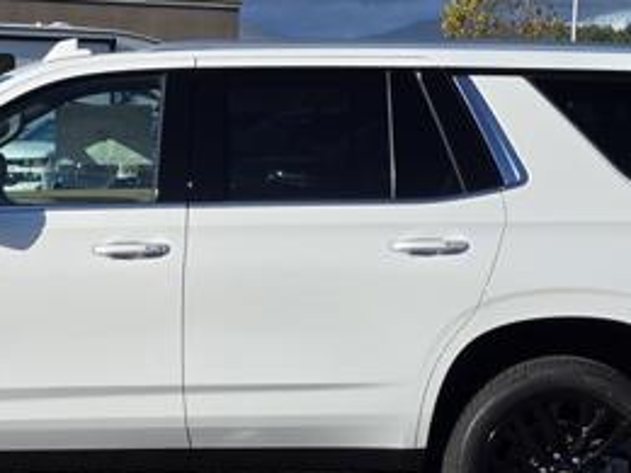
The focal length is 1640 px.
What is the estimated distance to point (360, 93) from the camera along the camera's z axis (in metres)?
5.95

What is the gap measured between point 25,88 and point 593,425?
2.35m

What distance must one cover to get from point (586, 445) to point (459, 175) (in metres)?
1.06

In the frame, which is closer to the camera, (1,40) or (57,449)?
(57,449)

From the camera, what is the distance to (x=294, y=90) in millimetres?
5926

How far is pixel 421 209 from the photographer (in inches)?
228

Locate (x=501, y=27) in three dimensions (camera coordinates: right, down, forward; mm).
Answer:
(5790, -6537, 52258)

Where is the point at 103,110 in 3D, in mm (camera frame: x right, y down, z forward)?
(-761, -453, 5849)

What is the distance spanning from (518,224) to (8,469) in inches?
78.4

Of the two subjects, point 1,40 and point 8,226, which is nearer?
point 8,226

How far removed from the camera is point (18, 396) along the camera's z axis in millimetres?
5624

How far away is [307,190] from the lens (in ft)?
19.1

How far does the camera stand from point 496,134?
233 inches

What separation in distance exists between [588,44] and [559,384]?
51.8 inches

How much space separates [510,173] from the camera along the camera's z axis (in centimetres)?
590

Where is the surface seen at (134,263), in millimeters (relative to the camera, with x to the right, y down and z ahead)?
(-624, 92, 5632)

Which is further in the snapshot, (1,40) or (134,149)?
(1,40)

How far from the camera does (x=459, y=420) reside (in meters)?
5.87

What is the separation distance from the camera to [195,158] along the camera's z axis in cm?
580

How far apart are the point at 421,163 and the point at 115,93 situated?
1.12 m

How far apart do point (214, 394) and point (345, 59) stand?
51.7 inches
